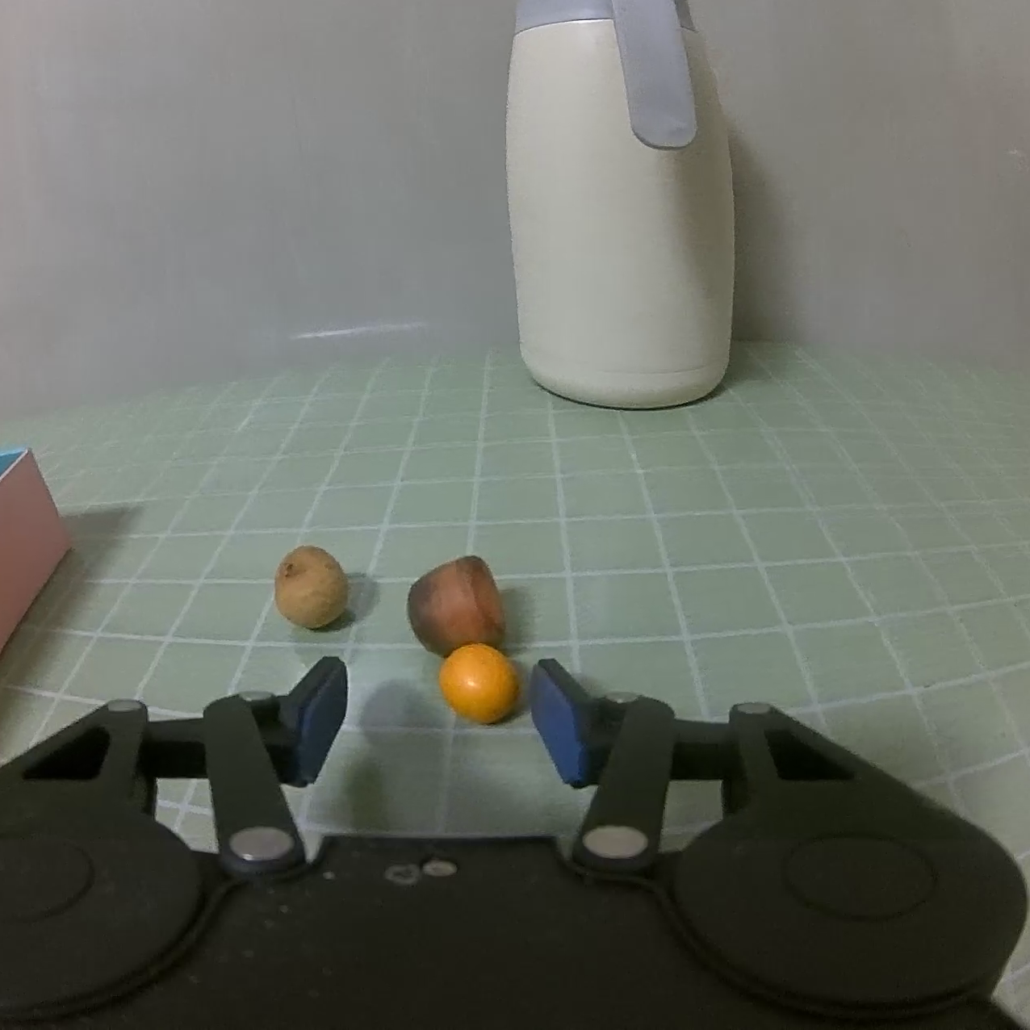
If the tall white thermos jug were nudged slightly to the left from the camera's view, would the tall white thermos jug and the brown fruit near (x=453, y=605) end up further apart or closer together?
closer together
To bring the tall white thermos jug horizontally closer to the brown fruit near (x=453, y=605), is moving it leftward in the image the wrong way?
no
